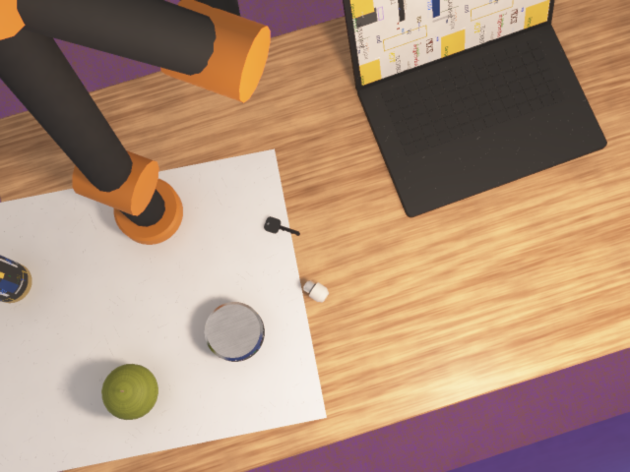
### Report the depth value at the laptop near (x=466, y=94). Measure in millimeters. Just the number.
1174

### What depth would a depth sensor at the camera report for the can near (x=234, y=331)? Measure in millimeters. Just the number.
1082

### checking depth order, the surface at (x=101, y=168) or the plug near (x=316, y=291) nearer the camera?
surface at (x=101, y=168)

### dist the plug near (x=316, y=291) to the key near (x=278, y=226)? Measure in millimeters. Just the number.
120

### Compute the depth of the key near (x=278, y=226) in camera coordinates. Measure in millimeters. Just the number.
1146

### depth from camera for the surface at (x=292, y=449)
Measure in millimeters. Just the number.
1078

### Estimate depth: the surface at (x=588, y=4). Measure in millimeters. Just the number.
1216

